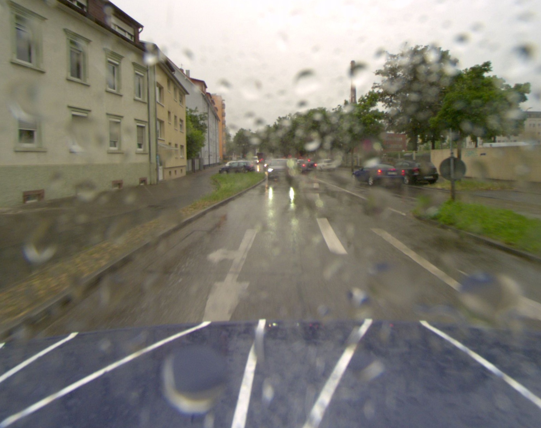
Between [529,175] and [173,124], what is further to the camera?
[173,124]

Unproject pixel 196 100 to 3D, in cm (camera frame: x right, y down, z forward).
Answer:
(-1207, -1849, 4857)

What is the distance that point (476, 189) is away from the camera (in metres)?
14.5

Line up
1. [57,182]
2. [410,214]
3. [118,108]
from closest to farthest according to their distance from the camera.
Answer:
[410,214] → [57,182] → [118,108]

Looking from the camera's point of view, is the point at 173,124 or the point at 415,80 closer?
the point at 173,124

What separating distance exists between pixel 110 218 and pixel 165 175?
1558 cm

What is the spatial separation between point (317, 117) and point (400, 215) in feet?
108

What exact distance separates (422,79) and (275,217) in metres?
26.8

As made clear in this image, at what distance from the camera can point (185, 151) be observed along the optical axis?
32.4 meters

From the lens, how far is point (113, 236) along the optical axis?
7267 mm

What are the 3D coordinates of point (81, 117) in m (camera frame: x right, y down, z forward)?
(-9.35, -4.70, 14.68)

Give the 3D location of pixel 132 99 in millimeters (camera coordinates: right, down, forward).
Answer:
(-8612, -7076, 18390)

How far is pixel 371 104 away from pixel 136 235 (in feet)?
82.5

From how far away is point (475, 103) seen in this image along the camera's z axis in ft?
47.4

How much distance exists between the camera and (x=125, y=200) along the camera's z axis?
44.8 ft

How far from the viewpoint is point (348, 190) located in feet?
50.0

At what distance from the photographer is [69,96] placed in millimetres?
13728

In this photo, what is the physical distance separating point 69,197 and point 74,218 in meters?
5.79

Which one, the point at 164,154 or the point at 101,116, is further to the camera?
the point at 164,154

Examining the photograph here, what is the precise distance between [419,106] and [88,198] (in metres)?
29.1

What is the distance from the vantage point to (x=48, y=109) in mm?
12785

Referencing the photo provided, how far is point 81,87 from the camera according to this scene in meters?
14.4

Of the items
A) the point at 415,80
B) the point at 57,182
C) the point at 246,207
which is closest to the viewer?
the point at 246,207
